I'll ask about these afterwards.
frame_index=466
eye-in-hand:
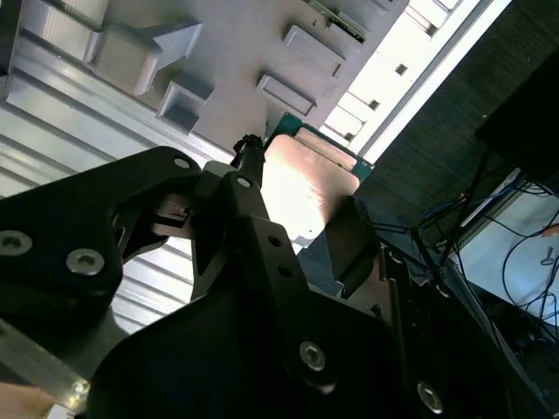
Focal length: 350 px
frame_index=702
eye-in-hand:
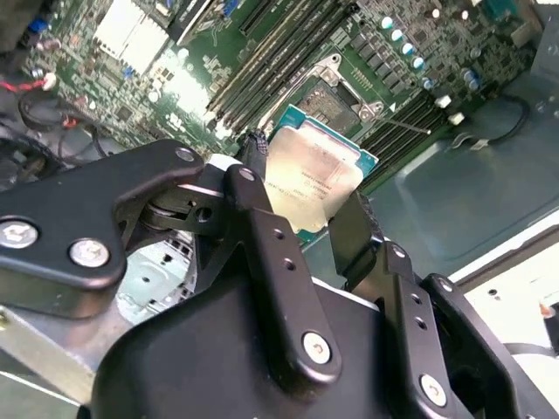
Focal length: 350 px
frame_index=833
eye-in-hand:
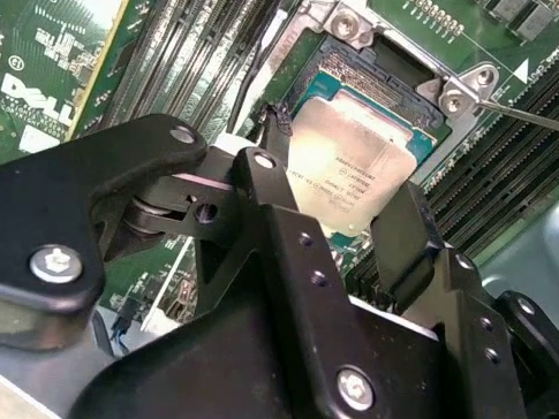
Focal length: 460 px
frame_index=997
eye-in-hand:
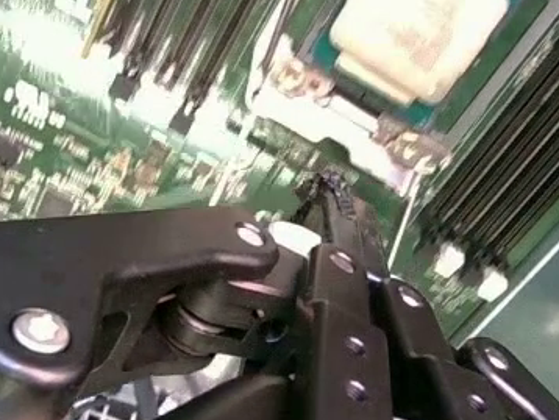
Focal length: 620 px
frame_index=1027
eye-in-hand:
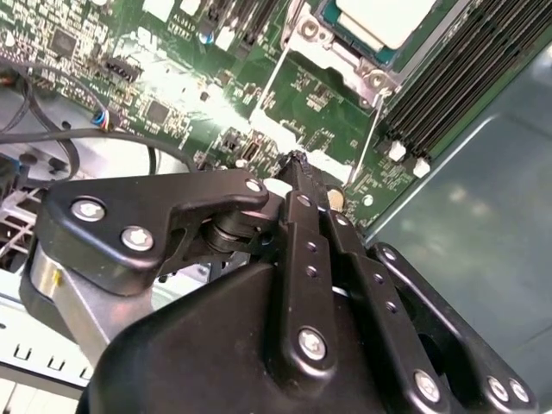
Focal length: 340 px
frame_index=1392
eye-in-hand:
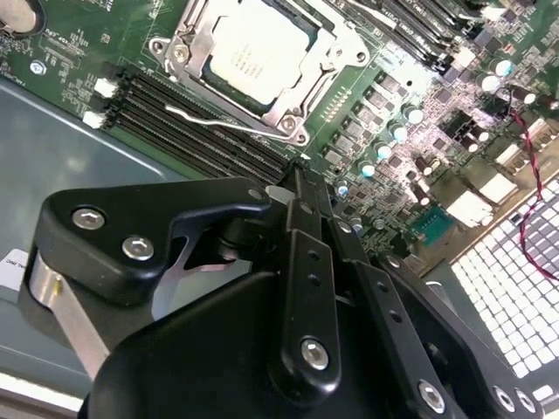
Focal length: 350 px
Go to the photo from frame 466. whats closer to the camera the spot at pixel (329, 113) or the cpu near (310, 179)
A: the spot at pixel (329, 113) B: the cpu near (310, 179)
B
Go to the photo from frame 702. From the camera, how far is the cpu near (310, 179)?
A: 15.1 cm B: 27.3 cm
A
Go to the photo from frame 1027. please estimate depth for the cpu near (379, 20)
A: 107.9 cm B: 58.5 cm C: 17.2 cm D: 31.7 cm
C
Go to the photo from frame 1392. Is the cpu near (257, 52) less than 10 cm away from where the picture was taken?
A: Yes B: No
B
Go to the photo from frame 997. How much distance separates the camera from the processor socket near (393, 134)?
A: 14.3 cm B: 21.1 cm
B
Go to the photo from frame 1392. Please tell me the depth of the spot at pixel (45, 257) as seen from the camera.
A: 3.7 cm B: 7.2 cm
B
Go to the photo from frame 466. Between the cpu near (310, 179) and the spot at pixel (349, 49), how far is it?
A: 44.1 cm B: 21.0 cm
B
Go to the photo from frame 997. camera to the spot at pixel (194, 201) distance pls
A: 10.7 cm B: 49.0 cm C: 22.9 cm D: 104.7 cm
C
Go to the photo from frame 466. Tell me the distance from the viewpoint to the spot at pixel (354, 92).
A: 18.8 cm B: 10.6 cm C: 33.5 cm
C
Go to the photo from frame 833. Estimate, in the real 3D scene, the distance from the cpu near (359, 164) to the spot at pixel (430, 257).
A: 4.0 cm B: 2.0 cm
A
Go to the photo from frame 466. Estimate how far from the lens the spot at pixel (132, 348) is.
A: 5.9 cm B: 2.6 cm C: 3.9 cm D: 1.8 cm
A
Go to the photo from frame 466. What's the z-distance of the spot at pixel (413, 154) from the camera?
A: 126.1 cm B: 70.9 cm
A
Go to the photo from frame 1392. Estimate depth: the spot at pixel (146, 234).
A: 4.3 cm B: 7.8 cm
B
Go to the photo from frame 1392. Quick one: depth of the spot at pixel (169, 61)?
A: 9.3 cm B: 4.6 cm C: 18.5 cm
C
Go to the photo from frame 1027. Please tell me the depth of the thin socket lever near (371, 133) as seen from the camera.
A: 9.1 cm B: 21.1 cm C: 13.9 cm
B
